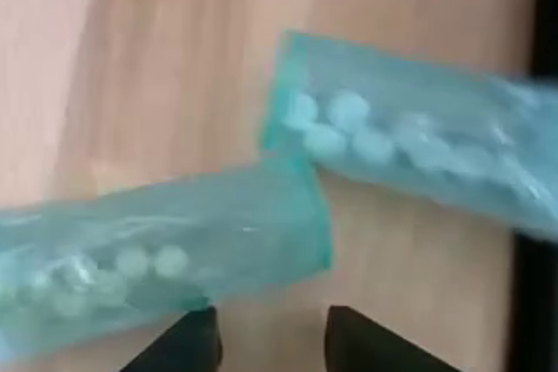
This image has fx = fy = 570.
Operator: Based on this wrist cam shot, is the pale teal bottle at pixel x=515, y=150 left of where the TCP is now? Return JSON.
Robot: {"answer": false}
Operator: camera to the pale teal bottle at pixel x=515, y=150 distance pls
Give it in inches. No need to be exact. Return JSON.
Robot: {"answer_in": 4}
